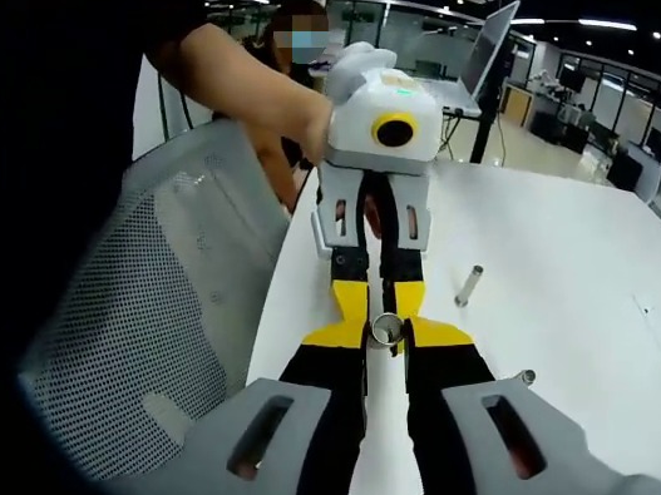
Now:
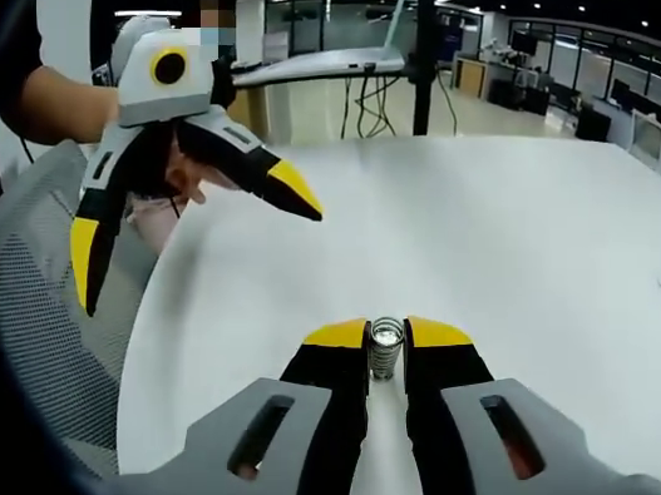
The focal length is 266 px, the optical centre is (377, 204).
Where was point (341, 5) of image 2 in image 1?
[400, 13]
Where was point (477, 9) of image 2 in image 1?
[530, 37]
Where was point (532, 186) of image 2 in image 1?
[553, 216]
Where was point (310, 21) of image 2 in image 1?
[368, 24]
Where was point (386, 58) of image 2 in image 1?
[469, 106]
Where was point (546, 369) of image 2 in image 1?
[546, 321]
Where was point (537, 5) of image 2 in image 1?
[589, 42]
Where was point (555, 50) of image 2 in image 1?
[600, 89]
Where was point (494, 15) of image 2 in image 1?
[547, 46]
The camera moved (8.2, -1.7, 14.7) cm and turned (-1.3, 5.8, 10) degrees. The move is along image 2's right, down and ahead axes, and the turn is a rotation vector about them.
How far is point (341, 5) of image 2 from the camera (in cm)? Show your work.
Same point in image 1: (400, 13)
Lens distortion: too large to triangulate
Depth ≈ 426.9 cm
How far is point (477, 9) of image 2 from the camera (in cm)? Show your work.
Same point in image 1: (530, 37)
Lens distortion: too large to triangulate
Depth ≈ 441.7 cm
